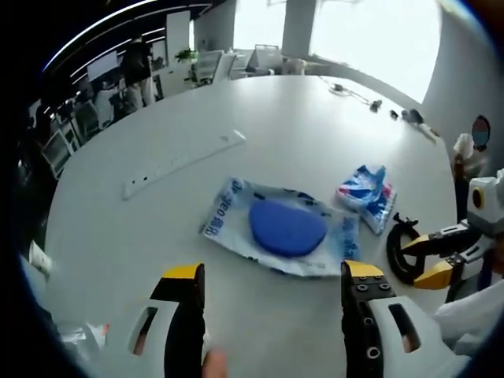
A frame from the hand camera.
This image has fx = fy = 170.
Q: To get to the blue disc at <287, 231>, which way along the depth axis does the long white power strip at <223, 142> move, closer to the camera or farther from it?
A: Closer.
Q: Does the blue disc at <287, 231> have a width larger than 6 centimetres?
A: Yes.
Q: Does the blue disc at <287, 231> need to move down or up in the image so that it reaches the long white power strip at <223, 142>?
A: Up.
